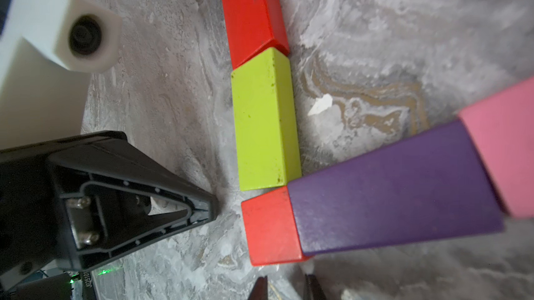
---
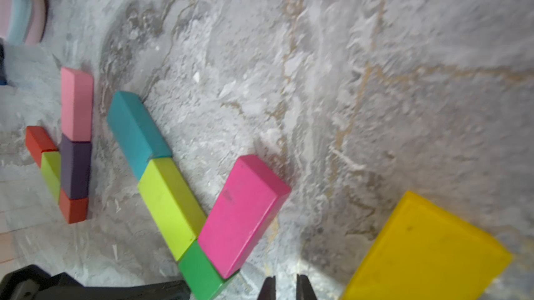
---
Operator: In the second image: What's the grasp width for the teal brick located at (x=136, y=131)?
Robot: 3.2 centimetres
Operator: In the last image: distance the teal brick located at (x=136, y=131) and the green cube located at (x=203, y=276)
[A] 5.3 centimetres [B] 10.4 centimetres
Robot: [B] 10.4 centimetres
